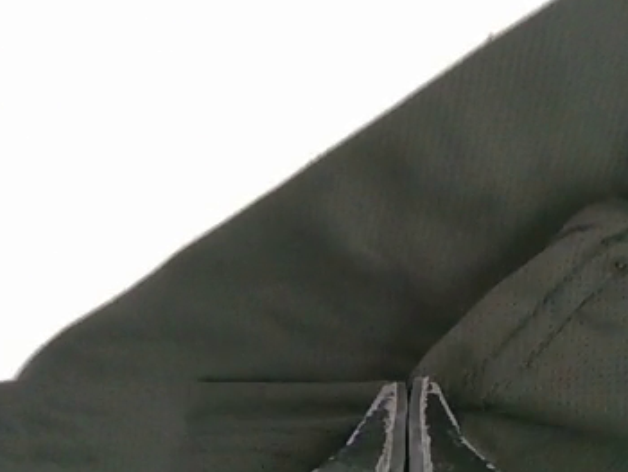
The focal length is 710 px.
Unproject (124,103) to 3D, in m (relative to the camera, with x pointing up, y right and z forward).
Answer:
(0.031, -0.044, 0.178)

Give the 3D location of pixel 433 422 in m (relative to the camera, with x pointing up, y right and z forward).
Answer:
(-0.032, 0.020, 0.118)

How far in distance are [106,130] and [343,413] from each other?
0.290 ft

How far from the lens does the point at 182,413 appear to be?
177mm

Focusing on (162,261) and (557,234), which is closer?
(557,234)

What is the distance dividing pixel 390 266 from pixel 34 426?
0.321ft

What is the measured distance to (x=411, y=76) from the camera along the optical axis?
0.163 metres

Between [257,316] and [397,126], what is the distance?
0.056 m

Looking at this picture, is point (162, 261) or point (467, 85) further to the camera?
point (162, 261)

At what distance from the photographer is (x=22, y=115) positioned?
0.184 m

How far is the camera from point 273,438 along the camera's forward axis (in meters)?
0.170

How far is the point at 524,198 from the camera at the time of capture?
0.158m

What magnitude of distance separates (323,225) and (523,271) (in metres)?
0.048

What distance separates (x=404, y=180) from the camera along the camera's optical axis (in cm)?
16.3

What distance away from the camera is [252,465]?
171mm

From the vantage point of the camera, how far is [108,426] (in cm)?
18.0

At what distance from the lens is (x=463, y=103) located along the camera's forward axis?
160 millimetres

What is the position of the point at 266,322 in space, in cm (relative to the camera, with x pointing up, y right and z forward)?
(-2.1, -1.1, 17.1)

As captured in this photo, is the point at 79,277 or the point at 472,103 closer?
the point at 472,103

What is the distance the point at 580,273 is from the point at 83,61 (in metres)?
0.126

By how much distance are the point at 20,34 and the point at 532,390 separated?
146 millimetres
